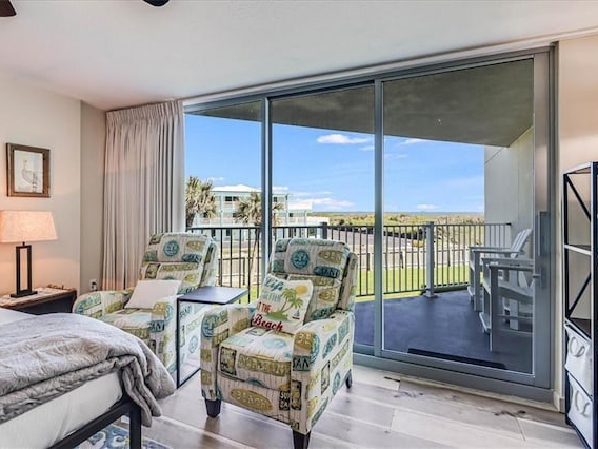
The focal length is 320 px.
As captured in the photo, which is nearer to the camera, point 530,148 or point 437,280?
point 530,148

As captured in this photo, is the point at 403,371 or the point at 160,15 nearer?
the point at 160,15

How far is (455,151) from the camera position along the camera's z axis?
255 centimetres

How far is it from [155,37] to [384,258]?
7.95 ft

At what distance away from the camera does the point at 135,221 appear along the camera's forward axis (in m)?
3.57

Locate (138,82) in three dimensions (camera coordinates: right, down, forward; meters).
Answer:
(-1.50, -1.32, 2.99)

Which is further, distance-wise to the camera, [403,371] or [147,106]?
[147,106]

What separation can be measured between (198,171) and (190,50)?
1.39 metres

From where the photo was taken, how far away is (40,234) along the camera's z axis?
289 cm

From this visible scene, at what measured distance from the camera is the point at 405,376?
2557 millimetres

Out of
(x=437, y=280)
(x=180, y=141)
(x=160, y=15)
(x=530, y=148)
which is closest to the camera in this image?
(x=160, y=15)

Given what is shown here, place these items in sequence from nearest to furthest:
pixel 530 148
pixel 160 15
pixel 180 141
pixel 160 15
pixel 530 148
pixel 180 141

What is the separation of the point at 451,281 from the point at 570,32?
191 cm

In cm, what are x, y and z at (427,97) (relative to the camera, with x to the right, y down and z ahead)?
(106, -104, 264)

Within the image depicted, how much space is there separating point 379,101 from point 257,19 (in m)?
1.21

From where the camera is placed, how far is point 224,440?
1815 millimetres

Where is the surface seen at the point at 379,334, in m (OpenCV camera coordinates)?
(0.69, 0.94, 2.73)

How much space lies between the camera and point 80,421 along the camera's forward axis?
48.4 inches

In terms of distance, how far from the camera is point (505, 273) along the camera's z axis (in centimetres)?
247

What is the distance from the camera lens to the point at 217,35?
2195 millimetres

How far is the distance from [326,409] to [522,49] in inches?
111

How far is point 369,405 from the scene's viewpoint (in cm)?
215

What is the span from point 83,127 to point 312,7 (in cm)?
310
